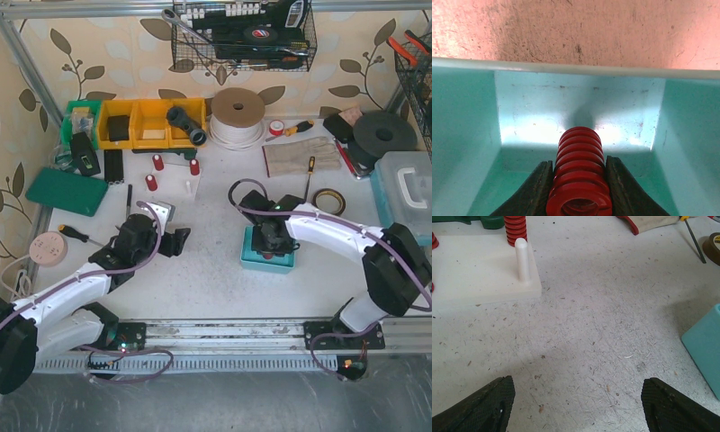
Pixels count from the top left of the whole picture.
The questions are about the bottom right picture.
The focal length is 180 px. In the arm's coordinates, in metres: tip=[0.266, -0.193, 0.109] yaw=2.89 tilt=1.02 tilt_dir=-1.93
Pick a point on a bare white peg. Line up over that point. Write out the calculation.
Bare white peg: pixel (522, 258)
Where the gripper would land: (564, 410)
Error right in the picture ≈ -0.059 m
Error up in the picture ≈ 0.147 m
Picture right, in the arm's axes = (cos(yaw), sin(yaw)) = (cos(2.89), sin(2.89)) = (-0.969, 0.249)
Picture up, in the arm's axes = (-sin(yaw), cos(yaw)) = (-0.249, -0.969)
Move = error right * picture right + error up * picture up = -0.059 * (-0.969, 0.249) + 0.147 * (-0.249, -0.969) = (0.021, -0.157) m
Goal = tip + move = (0.266, -0.193) + (0.021, -0.157) = (0.287, -0.350) m
Distance to move = sqrt(0.021^2 + (-0.157)^2) = 0.158 m
Lined up before the move (within 0.02 m)? 0.158 >= 0.02, so no
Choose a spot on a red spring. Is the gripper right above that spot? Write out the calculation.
Red spring: pixel (516, 227)
Where the gripper would land: (564, 410)
Error right in the picture ≈ -0.081 m
Error up in the picture ≈ 0.217 m
Picture right, in the arm's axes = (cos(yaw), sin(yaw)) = (cos(2.89), sin(2.89)) = (-0.969, 0.249)
Picture up, in the arm's axes = (-sin(yaw), cos(yaw)) = (-0.249, -0.969)
Move = error right * picture right + error up * picture up = -0.081 * (-0.969, 0.249) + 0.217 * (-0.249, -0.969) = (0.024, -0.230) m
Goal = tip + move = (0.266, -0.193) + (0.024, -0.230) = (0.290, -0.423) m
Distance to move = sqrt(0.024^2 + (-0.230)^2) = 0.231 m
Lined up (within 0.02 m)? 0.231 >= 0.02, so no
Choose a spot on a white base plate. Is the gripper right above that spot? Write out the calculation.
White base plate: pixel (477, 265)
Where the gripper would land: (564, 410)
Error right in the picture ≈ -0.129 m
Error up in the picture ≈ 0.174 m
Picture right, in the arm's axes = (cos(yaw), sin(yaw)) = (cos(2.89), sin(2.89)) = (-0.969, 0.249)
Picture up, in the arm's axes = (-sin(yaw), cos(yaw)) = (-0.249, -0.969)
Move = error right * picture right + error up * picture up = -0.129 * (-0.969, 0.249) + 0.174 * (-0.249, -0.969) = (0.082, -0.201) m
Goal = tip + move = (0.266, -0.193) + (0.082, -0.201) = (0.348, -0.394) m
Distance to move = sqrt(0.082^2 + (-0.201)^2) = 0.217 m
Lined up (within 0.02 m)? 0.217 >= 0.02, so no
